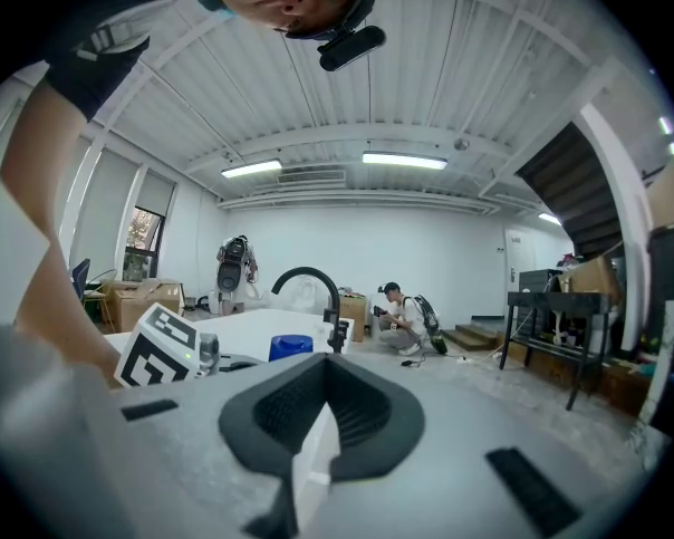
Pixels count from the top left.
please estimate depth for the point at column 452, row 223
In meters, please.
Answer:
It's roughly 3.006 m from the lens.
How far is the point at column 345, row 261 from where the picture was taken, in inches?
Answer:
It's about 127.8 in away.
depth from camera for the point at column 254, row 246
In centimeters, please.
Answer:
353.6 cm or so.
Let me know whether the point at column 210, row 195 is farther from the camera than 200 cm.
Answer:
yes
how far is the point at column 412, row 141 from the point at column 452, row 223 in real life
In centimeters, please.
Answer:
199.5 cm
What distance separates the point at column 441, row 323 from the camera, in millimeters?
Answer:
2937 mm.
